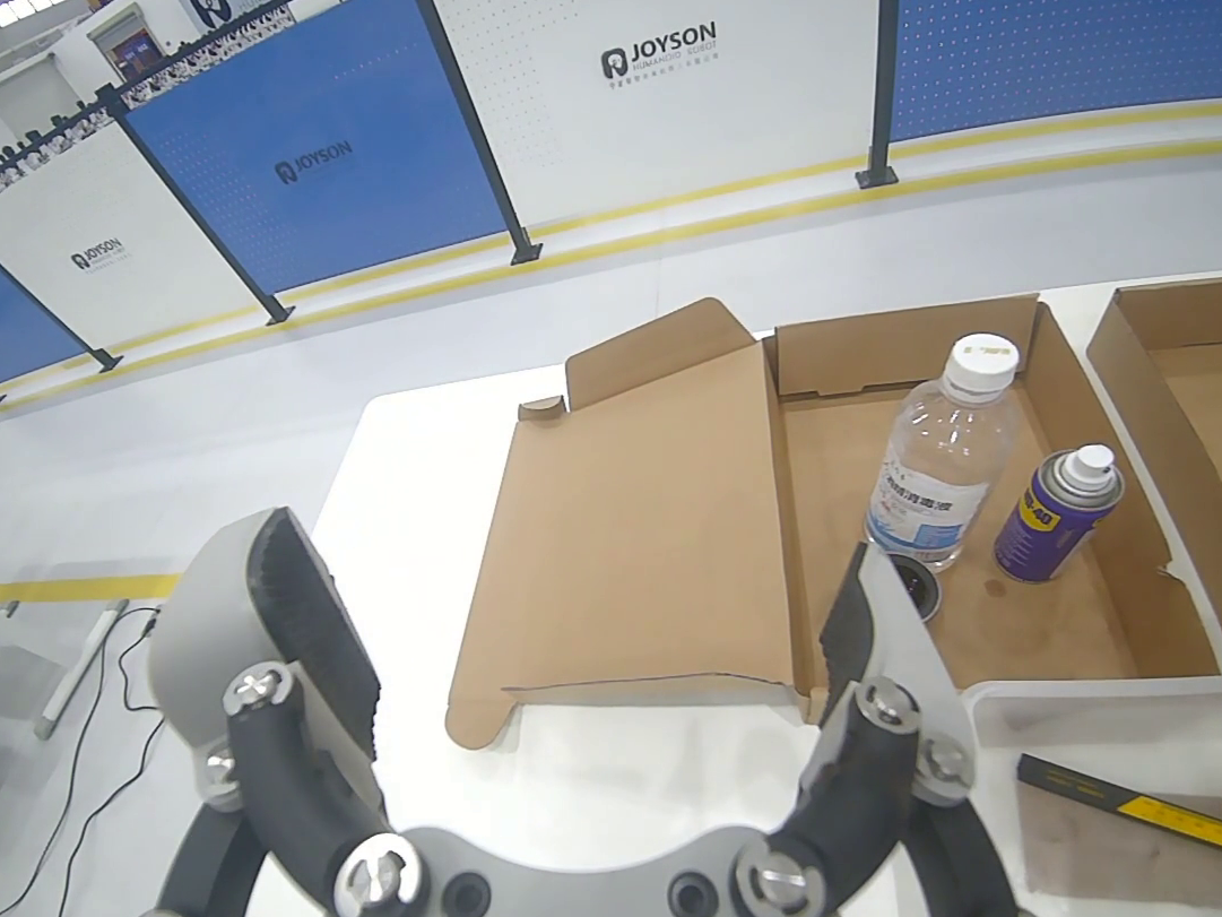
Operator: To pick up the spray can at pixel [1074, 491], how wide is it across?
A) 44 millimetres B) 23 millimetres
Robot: A
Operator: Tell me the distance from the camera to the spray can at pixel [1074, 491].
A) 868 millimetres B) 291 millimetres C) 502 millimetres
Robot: B
